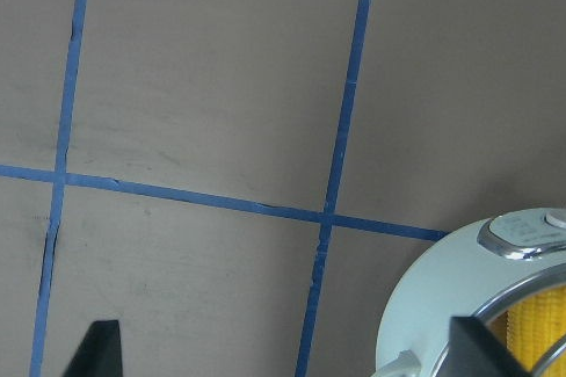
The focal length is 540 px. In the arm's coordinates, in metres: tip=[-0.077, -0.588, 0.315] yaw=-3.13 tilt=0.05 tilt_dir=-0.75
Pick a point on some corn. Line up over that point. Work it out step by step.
Corn: pixel (541, 318)
Spot straight below the gripper: (265, 177)
Gap right in the image: about 0.195 m
Gap up in the image: about -0.090 m
Image right, in the arm's axes = (cos(yaw), sin(yaw)) = (cos(-3.13), sin(-3.13)) = (-1.000, -0.012)
Image up, in the arm's axes = (-sin(yaw), cos(yaw)) = (0.012, -1.000)
Move = gap right * image right + gap up * image up = 0.195 * (-1.000, -0.012) + (-0.090) * (0.012, -1.000) = (-0.196, 0.088) m
Goal = tip + move = (-0.077, -0.588) + (-0.196, 0.088) = (-0.273, -0.500) m
Length of the move = sqrt((-0.196)^2 + 0.088^2) = 0.215 m
Lined up already (within 0.02 m)? 0.215 >= 0.02, so no
